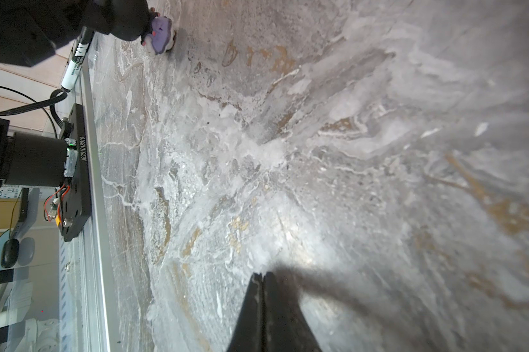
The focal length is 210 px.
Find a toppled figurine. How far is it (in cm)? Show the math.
Location: (158, 39)
Edge pixels: (146, 29), (175, 38)
Size in the image = sqrt((175 - 146)**2 + (38 - 29)**2) = 30 px
True size ~ 2.5 cm
Depth = focal length * true size / size in the image = 210 * 2.5 / 30 = 17.5 cm
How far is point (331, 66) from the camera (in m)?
0.094
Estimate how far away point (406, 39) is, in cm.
7.7
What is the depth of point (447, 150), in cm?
6.6
